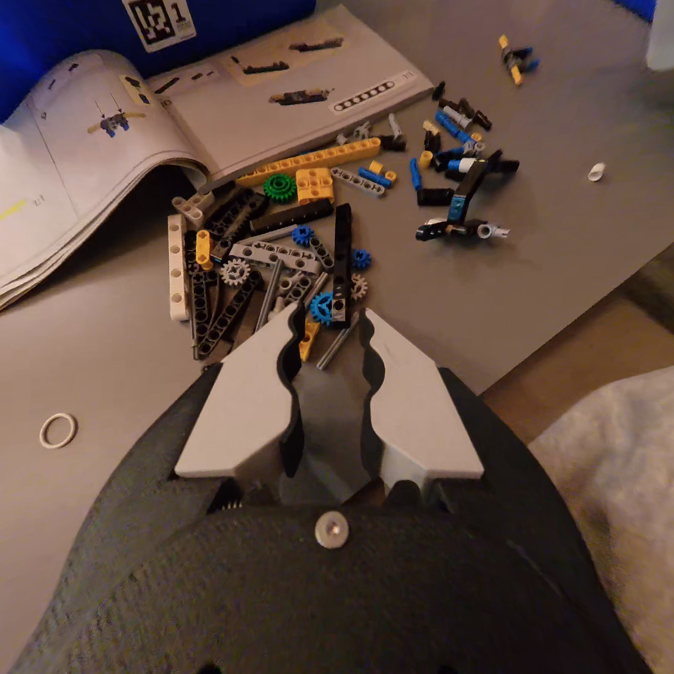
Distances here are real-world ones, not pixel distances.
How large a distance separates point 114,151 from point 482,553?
0.774ft

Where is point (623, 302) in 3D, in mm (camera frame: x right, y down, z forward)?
(173, -21, 171)

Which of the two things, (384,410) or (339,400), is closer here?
(384,410)

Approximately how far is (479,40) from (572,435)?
321 mm

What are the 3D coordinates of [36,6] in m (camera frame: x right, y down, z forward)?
(-0.175, -0.192, 0.164)

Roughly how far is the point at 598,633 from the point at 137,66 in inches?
13.88

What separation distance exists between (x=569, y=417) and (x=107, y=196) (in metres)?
0.27

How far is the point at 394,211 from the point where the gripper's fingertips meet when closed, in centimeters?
8.5

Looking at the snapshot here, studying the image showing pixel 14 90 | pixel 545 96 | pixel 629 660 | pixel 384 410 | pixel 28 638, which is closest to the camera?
pixel 629 660

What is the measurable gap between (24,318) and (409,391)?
0.21 meters

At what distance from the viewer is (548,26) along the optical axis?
0.821ft

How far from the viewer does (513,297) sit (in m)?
0.17

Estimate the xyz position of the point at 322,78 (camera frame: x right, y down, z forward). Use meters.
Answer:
(-0.012, -0.200, 0.219)

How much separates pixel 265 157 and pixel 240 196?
0.104 feet

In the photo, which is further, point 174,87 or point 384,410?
point 174,87

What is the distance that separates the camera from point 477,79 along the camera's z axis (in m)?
0.23

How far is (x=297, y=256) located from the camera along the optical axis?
165mm

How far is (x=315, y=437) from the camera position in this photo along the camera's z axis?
142mm

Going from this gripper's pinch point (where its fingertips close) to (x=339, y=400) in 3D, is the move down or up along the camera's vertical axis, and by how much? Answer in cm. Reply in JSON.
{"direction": "down", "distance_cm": 4.8}

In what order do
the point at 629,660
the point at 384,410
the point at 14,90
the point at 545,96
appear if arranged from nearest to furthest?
the point at 629,660
the point at 384,410
the point at 14,90
the point at 545,96

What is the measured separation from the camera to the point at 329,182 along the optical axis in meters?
0.18

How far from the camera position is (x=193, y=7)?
0.20 meters

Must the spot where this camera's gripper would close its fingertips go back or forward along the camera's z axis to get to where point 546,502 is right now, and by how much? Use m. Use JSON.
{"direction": "back", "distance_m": 0.094}

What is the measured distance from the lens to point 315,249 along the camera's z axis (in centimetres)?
16.8

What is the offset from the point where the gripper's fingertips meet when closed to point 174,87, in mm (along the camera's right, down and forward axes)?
(-122, -172, 59)

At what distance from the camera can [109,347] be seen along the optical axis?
0.507 feet

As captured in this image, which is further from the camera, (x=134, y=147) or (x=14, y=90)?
(x=14, y=90)
